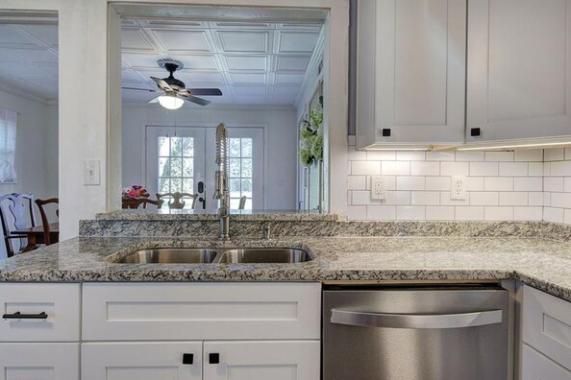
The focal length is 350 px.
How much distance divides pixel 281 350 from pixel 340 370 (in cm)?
19

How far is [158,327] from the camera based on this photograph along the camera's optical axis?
1053 millimetres

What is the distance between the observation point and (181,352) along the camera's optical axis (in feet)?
3.46

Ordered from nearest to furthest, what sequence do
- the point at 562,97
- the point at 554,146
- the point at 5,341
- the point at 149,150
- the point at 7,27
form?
the point at 5,341
the point at 562,97
the point at 554,146
the point at 7,27
the point at 149,150

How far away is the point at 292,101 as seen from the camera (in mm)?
5342

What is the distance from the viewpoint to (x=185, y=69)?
12.6ft

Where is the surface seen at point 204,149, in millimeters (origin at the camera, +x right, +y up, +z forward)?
(-1310, 659, 5620)

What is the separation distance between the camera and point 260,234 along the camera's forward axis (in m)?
1.66

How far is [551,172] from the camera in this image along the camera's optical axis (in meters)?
1.67

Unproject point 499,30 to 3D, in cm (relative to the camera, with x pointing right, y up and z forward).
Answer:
(81, 61, 135)

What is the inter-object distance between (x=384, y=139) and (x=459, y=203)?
592mm

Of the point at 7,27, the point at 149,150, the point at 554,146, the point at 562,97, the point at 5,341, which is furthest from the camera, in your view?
the point at 149,150

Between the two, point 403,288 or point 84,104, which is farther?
point 84,104

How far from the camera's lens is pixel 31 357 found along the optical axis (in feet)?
3.36

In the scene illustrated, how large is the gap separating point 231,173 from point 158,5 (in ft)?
13.4

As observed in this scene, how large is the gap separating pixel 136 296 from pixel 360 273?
2.24 feet

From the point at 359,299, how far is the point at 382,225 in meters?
0.66

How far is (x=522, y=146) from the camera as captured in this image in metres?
1.44

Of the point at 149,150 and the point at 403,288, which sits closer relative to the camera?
the point at 403,288

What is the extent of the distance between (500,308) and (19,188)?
561 centimetres

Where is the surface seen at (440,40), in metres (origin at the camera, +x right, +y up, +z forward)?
(0.62, 0.60, 1.41)

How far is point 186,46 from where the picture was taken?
3136mm

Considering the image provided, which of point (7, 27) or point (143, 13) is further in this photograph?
point (7, 27)
